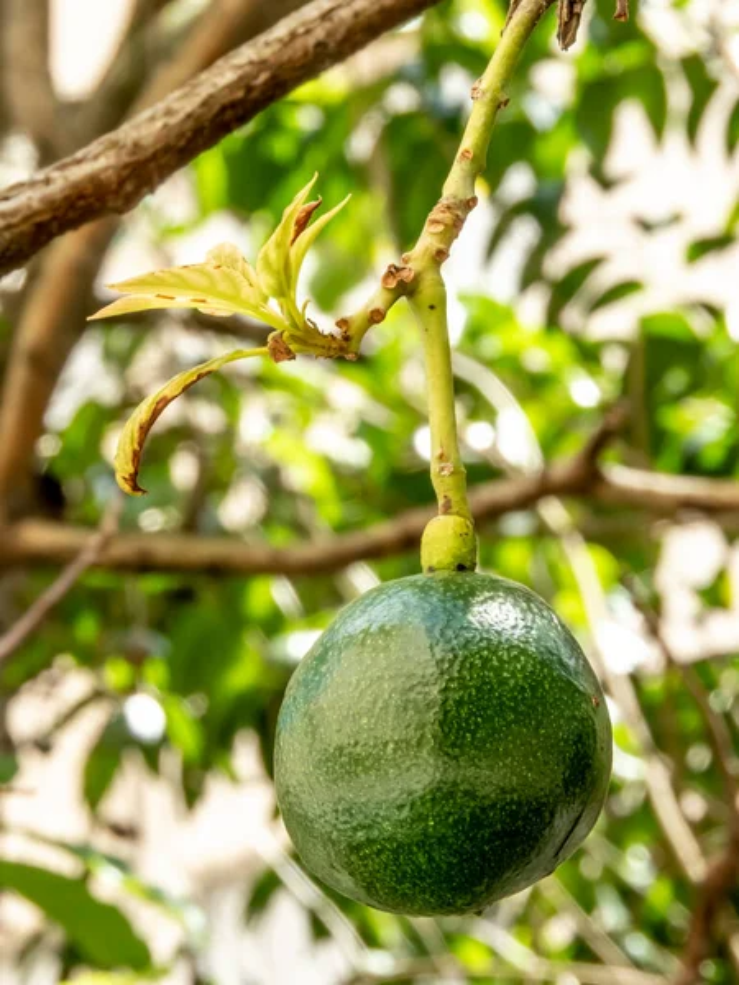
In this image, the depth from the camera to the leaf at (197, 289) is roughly 513 millimetres.
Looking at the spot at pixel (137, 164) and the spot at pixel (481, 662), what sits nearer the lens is the spot at pixel (481, 662).
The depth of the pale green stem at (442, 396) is 533 millimetres.
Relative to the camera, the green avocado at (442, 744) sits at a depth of 533 millimetres.
